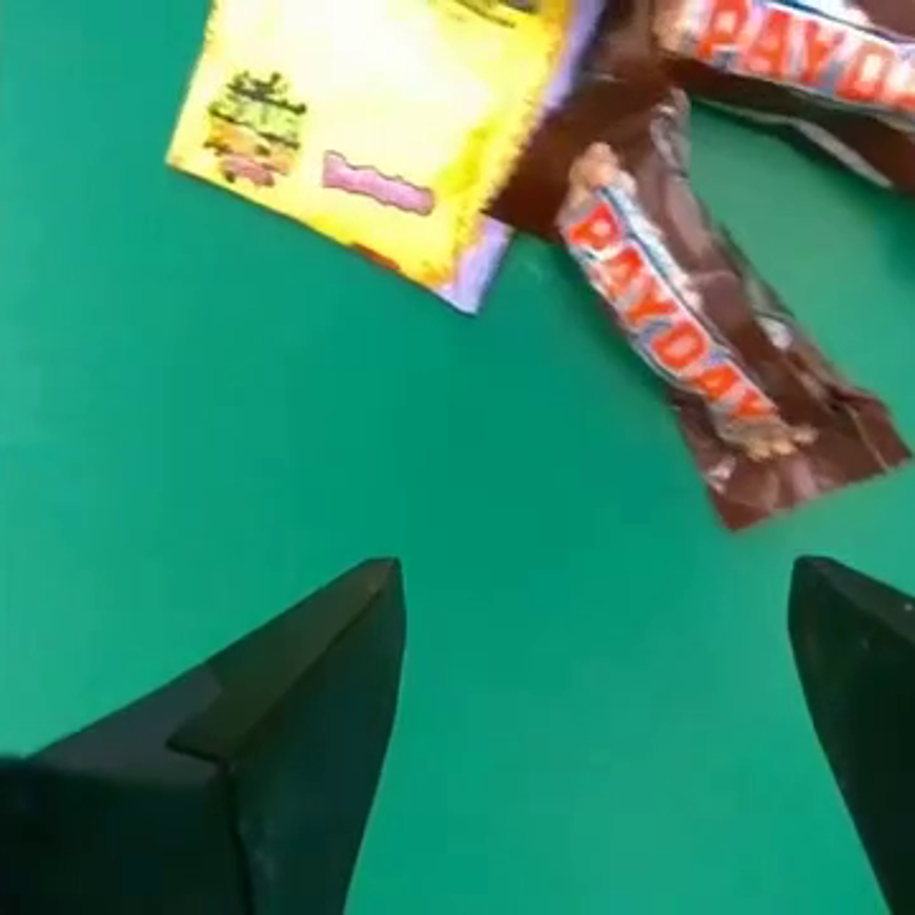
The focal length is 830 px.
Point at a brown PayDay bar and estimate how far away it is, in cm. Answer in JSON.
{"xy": [791, 433], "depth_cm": 17.3}
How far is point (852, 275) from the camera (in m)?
0.183
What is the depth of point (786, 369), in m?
0.164
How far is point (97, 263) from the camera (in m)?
0.186
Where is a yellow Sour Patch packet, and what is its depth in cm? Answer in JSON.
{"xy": [362, 105], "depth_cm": 17.1}
